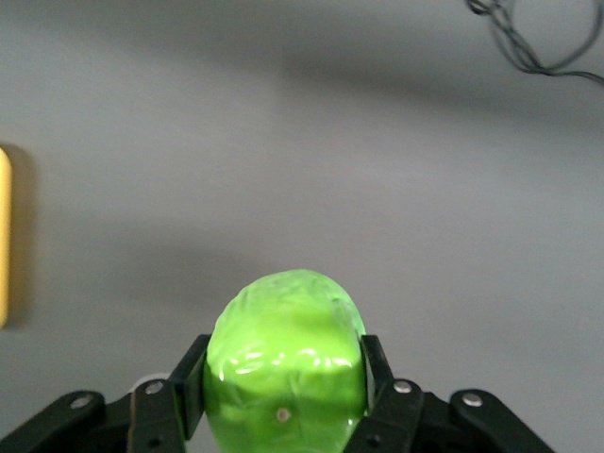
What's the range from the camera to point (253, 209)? ~49.5 centimeters
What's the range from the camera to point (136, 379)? ~53.5 centimeters
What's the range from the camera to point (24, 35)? ~46.1 centimeters
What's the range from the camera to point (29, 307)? ~51.7 centimeters
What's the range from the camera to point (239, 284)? ~51.2 centimeters
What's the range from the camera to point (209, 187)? ~49.0 centimeters
